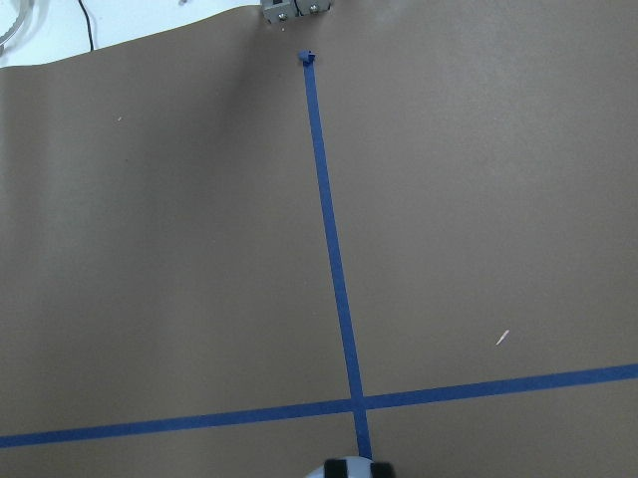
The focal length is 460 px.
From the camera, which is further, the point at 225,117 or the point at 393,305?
the point at 225,117

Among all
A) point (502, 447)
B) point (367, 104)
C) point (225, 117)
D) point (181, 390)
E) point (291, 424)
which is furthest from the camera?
point (225, 117)

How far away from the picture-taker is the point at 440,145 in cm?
40.3

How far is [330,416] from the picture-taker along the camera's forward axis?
1.208ft

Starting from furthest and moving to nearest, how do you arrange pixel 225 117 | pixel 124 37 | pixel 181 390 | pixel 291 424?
pixel 124 37
pixel 225 117
pixel 181 390
pixel 291 424

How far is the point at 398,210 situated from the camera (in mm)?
397

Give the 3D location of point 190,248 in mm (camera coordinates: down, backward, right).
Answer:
(10, -428, -120)

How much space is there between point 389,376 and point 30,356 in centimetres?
33.8

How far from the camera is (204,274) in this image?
41.9cm

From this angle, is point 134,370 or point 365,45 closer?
point 134,370

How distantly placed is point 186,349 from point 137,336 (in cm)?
5.1

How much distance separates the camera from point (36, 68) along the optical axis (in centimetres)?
52.2

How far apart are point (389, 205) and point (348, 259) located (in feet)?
0.19

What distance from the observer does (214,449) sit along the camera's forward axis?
0.38 m

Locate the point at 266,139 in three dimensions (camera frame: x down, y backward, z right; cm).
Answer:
(-9.3, -43.9, -5.1)

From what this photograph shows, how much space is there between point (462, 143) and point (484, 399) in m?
0.21

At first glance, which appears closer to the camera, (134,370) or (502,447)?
(502,447)

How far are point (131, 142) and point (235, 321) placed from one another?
8.59 inches

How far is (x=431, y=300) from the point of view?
0.37 m

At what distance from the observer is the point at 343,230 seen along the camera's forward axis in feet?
1.32

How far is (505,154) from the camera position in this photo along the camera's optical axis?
1.278 ft

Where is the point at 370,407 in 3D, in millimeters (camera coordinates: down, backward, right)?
(135, -364, 40)

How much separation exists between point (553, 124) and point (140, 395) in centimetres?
42.5
